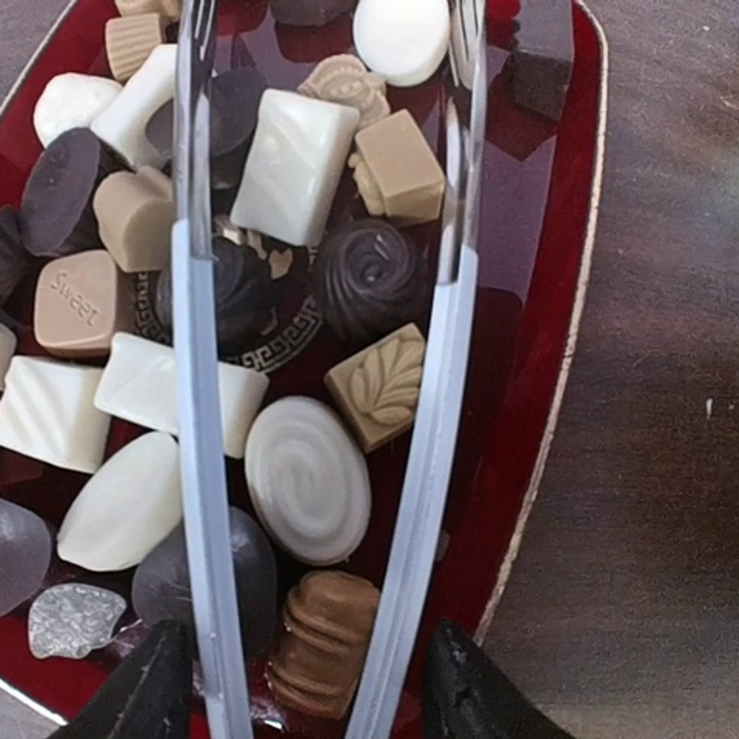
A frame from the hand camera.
Which of the red tray at (542, 165) and the chocolate at (368, 273) is closer to the fingertips of the robot arm? Tell me briefly.
Answer:
Looks like the chocolate.
